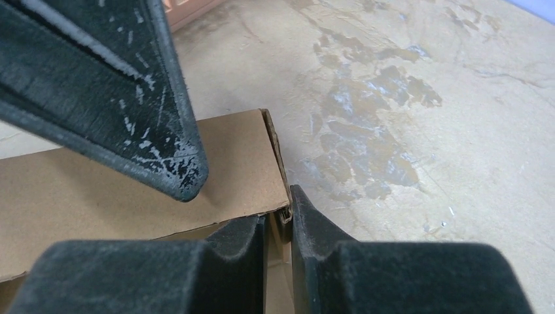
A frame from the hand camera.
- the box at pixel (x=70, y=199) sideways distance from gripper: left: 7.3cm
